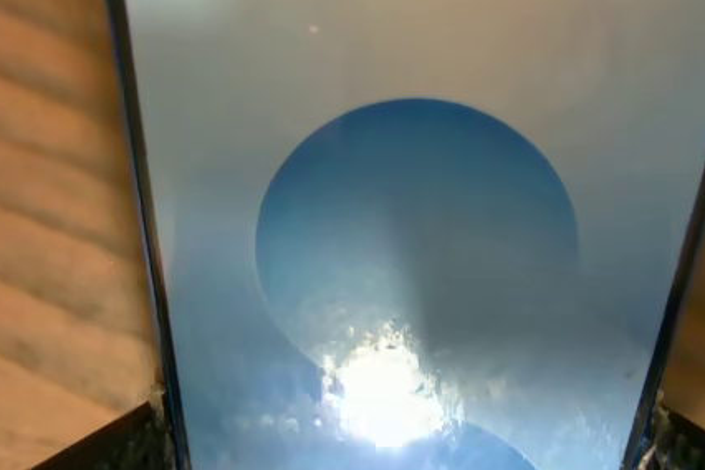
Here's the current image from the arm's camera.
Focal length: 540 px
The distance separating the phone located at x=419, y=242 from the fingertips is 4.0 cm.
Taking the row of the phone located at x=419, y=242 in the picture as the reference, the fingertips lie below it.
